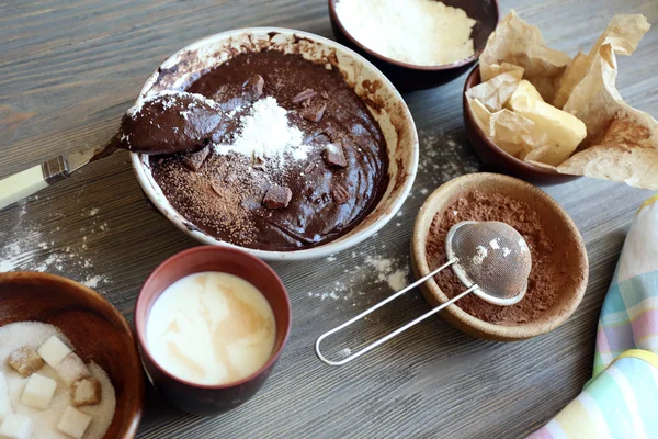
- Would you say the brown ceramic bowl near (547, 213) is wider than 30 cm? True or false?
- False
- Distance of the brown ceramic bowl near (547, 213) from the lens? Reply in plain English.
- Seen from the camera, the brown ceramic bowl near (547, 213) lies at a depth of 58.1 cm.
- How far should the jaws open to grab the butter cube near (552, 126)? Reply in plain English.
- To grasp the butter cube near (552, 126), the gripper must open about 5.8 cm.
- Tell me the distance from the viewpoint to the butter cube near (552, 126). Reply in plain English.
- In camera coordinates, the butter cube near (552, 126) has a depth of 58.8 cm.
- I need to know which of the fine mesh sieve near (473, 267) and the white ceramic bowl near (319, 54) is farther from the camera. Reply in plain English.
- Of the fine mesh sieve near (473, 267) and the white ceramic bowl near (319, 54), the one with the larger depth is the white ceramic bowl.
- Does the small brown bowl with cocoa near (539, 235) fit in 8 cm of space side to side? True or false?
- False
